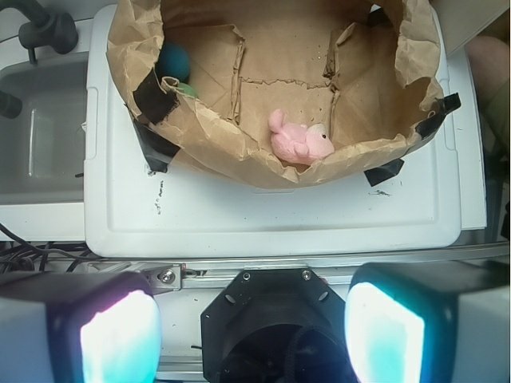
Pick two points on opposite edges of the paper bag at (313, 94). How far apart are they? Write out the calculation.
Physical span ≈ 22.7 cm
Opposite edges: (120, 94), (442, 94)
Span in pixels = 442 − 120 = 322 px
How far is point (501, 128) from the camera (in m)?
0.40
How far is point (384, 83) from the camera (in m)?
0.28
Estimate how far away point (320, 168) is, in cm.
15.9
